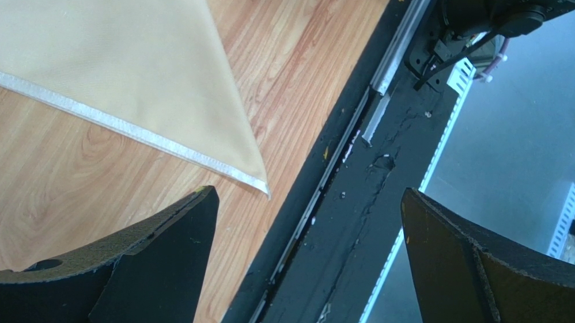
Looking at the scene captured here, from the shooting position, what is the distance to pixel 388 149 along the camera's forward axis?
1.384 feet

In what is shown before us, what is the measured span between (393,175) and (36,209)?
0.34 metres

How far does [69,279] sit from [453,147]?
482 millimetres

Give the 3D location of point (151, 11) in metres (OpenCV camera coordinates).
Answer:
(-0.107, -0.118, 0.297)

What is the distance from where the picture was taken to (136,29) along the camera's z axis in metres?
0.29

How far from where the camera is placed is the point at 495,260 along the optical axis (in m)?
0.07

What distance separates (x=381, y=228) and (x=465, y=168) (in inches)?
6.33

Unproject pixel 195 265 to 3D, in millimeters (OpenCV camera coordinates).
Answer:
(-30, 34, 125)

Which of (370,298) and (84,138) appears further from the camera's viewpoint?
(370,298)

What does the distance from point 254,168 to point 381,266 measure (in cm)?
19.7

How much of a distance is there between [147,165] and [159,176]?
0.043 feet

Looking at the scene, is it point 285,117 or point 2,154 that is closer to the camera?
point 2,154

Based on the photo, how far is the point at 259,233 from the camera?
0.36 metres

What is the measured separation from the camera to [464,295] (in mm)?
87

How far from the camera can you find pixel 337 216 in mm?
400

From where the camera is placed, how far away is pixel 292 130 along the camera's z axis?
14.43 inches

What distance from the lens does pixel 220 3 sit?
0.32 m

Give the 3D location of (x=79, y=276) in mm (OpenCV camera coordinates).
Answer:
(-36, 20, 67)

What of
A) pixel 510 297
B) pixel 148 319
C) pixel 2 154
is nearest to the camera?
pixel 510 297

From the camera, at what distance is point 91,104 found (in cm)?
28.5

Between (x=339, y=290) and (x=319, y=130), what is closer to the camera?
(x=319, y=130)

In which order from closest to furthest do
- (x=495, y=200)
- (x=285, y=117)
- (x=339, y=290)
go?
(x=285, y=117) < (x=339, y=290) < (x=495, y=200)

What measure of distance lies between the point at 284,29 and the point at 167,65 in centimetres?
11.4
